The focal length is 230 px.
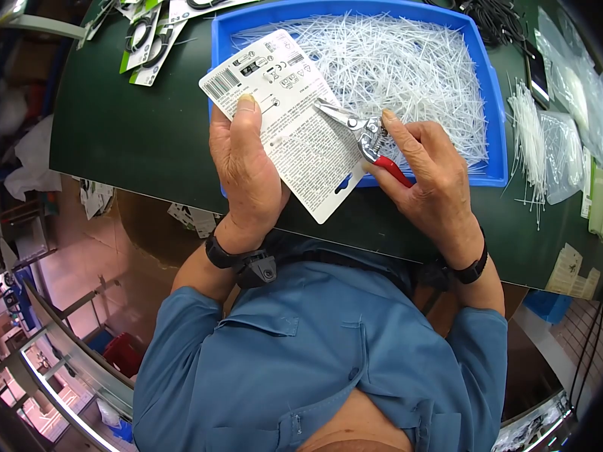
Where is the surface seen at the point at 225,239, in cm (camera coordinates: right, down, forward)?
(-7.9, 1.4, 23.3)

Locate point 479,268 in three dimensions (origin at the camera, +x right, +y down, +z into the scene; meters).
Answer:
(0.231, 0.055, 0.230)

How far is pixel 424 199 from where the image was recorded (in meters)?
0.197

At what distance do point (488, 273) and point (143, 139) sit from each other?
58.9 centimetres

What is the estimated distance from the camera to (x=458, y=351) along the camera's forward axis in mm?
225

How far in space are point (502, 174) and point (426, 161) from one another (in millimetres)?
200

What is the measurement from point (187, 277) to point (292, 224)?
6.77 inches

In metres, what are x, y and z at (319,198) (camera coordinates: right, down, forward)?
(0.017, -0.027, 0.227)

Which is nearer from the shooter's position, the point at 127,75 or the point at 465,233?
the point at 465,233

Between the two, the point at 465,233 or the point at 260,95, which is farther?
the point at 465,233

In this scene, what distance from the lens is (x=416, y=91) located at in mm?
239

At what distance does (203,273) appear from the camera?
283 mm

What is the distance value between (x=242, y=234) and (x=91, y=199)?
45.38 inches

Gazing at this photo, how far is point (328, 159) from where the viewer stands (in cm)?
22.1

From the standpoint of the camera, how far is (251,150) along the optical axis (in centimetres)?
16.6

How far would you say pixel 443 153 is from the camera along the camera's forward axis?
17.8 cm

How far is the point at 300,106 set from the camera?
0.628 feet

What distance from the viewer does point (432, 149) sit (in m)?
0.189

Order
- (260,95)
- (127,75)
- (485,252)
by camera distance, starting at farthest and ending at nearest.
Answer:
(127,75) > (485,252) > (260,95)

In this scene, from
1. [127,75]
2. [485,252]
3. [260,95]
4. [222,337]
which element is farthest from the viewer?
[127,75]

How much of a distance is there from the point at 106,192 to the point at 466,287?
1.289 meters

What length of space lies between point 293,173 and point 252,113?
0.067m
